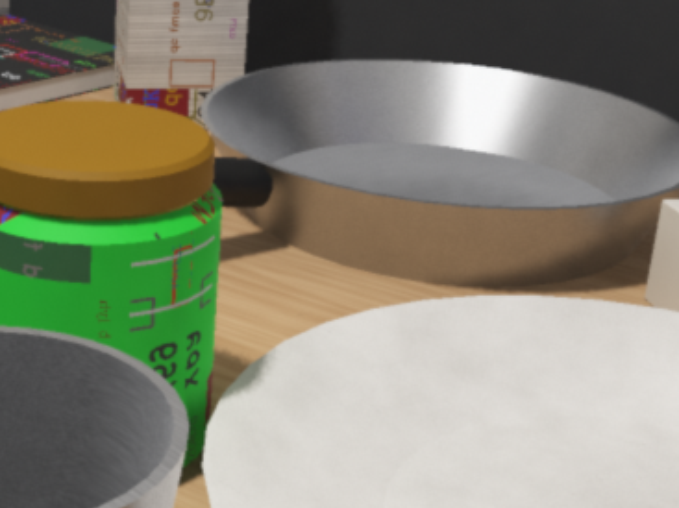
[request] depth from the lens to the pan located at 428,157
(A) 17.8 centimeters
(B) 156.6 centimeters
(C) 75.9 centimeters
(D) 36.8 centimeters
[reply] C
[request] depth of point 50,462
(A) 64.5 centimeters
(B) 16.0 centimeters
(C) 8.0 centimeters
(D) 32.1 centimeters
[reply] D
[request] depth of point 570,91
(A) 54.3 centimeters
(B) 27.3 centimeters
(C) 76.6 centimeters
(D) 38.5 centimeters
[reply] C
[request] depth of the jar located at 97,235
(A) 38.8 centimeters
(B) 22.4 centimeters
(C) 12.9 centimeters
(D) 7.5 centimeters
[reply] A
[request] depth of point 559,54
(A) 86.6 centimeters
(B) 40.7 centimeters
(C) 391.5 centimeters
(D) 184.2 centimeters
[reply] A
